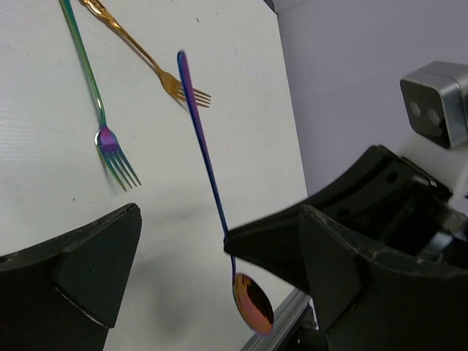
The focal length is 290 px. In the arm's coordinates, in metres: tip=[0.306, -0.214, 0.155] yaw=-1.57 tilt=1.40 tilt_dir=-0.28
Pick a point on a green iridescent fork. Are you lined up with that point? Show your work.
Green iridescent fork: at (110, 149)
Going straight down, the gripper lands at: (63, 233)
Gap right in the image ≈ 0.023 m
Gap up in the image ≈ 0.081 m
Image right, in the arm's axes = (cos(yaw), sin(yaw)) = (cos(-1.57), sin(-1.57)) = (0.001, -1.000)
Image up, in the arm's axes = (-sin(yaw), cos(yaw)) = (1.000, 0.001)
Move = gap right · image right + gap up · image up = 0.023 · (0.001, -1.000) + 0.081 · (1.000, 0.001) = (0.081, -0.023) m
Target = tip + move = (0.306, -0.214) + (0.081, -0.023) = (0.387, -0.237) m
Distance to move = √(0.081² + (-0.023)²) = 0.084 m
Lined up (within 0.02 m)? 0.084 ≥ 0.02, so no
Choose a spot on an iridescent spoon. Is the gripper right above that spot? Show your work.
Iridescent spoon: at (252, 303)
Going straight down, the gripper lands at: (63, 233)
Gap right in the image ≈ 0.084 m
Gap up in the image ≈ -0.049 m
Image right, in the arm's axes = (cos(yaw), sin(yaw)) = (cos(-1.57), sin(-1.57)) = (0.001, -1.000)
Image up, in the arm's axes = (-sin(yaw), cos(yaw)) = (1.000, 0.001)
Move = gap right · image right + gap up · image up = 0.084 · (0.001, -1.000) + (-0.049) · (1.000, 0.001) = (-0.049, -0.084) m
Target = tip + move = (0.306, -0.214) + (-0.049, -0.084) = (0.257, -0.298) m
Distance to move = √((-0.049)² + (-0.084)²) = 0.097 m
Lined up (within 0.02 m)? 0.097 ≥ 0.02, so no
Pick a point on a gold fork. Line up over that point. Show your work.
Gold fork: at (172, 87)
Going straight down, the gripper lands at: (63, 233)
Gap right in the image ≈ 0.089 m
Gap up in the image ≈ 0.192 m
Image right, in the arm's axes = (cos(yaw), sin(yaw)) = (cos(-1.57), sin(-1.57)) = (0.001, -1.000)
Image up, in the arm's axes = (-sin(yaw), cos(yaw)) = (1.000, 0.001)
Move = gap right · image right + gap up · image up = 0.089 · (0.001, -1.000) + 0.192 · (1.000, 0.001) = (0.192, -0.089) m
Target = tip + move = (0.306, -0.214) + (0.192, -0.089) = (0.498, -0.303) m
Distance to move = √(0.192² + (-0.089)²) = 0.212 m
Lined up to begin with (within 0.02 m)? 0.212 ≥ 0.02, so no
